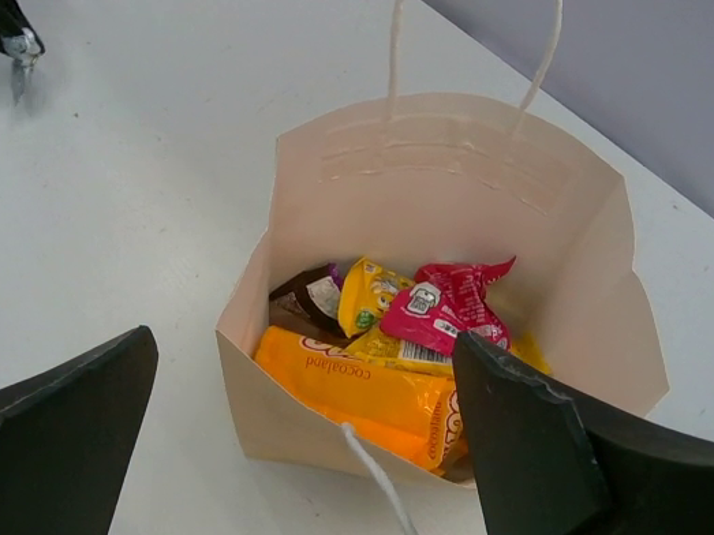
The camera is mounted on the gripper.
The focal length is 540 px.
1. please estimate depth for the dark bar located at (x=303, y=303)
I need it in mm. Number only.
402
2. The yellow packet located at (x=370, y=296) or the orange pouch located at (x=347, y=388): which one is farther away from the camera?
yellow packet
3. Find the distance between the paper bag located at (x=463, y=180) and the camera. I need it in mm. Number only.
344
4. How far back from the lens is the surface at (x=146, y=208)? I need it in mm. Number only.
555
5. Given the red packet located at (x=452, y=305) and the surface at (x=103, y=126), return the one closer to the camera.
red packet located at (x=452, y=305)
6. What distance is the surface at (x=321, y=53) from the camera at? I need it in mm. Number only.
702
7. The surface at (x=12, y=138) is further than the surface at (x=538, y=296) by how much? I need it in mm. Number only.
209
